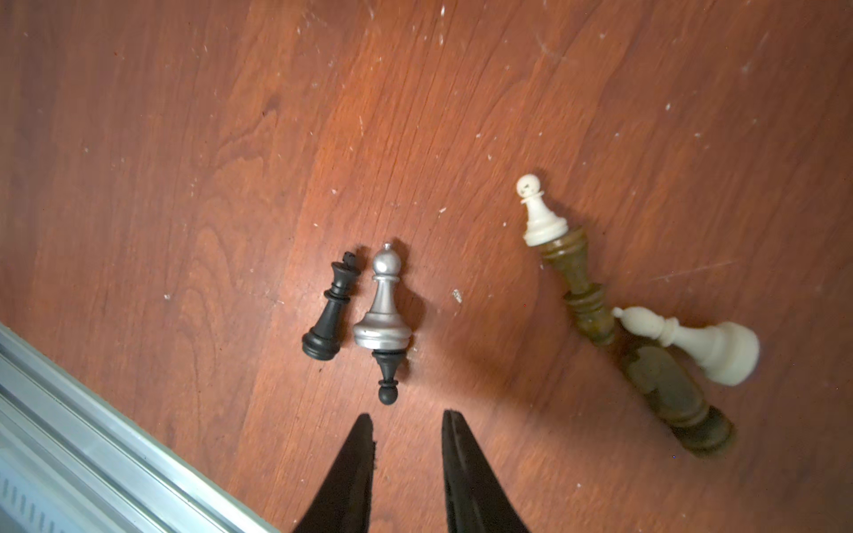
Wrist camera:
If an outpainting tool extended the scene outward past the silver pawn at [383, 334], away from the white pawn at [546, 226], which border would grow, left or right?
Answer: Left
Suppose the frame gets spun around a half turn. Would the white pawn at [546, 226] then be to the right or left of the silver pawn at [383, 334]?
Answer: Left
